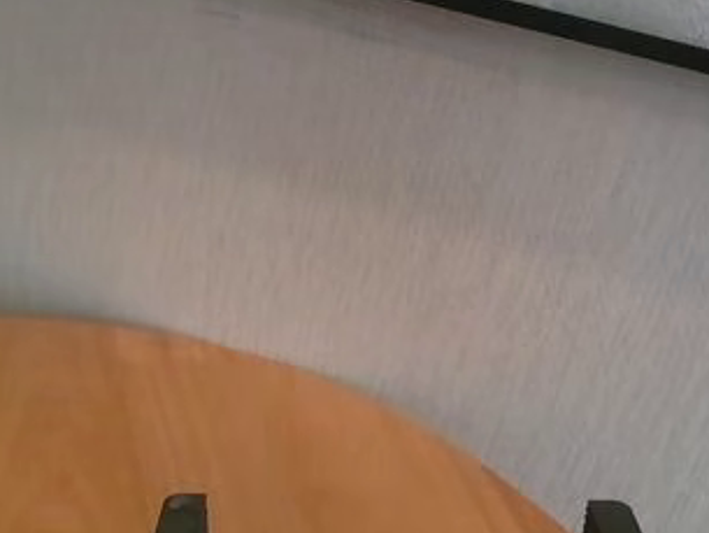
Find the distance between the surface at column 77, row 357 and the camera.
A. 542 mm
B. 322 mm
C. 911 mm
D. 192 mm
A
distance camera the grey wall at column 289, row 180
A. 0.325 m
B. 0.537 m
B
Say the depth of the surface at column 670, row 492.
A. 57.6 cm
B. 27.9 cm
A
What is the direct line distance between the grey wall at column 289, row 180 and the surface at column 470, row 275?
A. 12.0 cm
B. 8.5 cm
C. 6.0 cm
A
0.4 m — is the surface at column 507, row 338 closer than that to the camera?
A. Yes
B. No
B
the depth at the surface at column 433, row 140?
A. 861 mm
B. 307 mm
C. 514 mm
C
